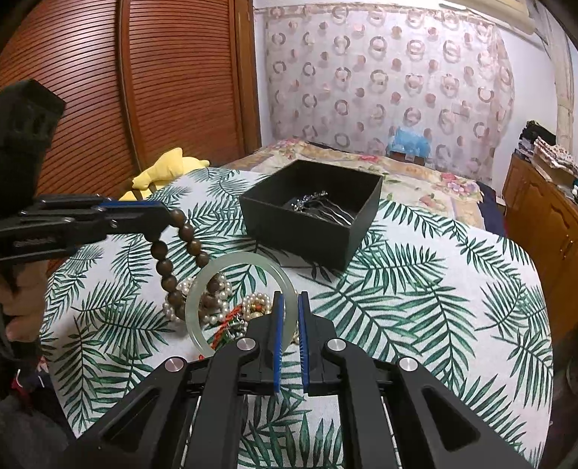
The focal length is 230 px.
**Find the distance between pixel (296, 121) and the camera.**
210.9 cm

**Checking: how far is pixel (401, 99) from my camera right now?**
154.5 cm

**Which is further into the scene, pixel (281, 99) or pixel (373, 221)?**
pixel (281, 99)

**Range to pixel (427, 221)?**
28.4 cm

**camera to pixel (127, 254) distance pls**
27.1 cm

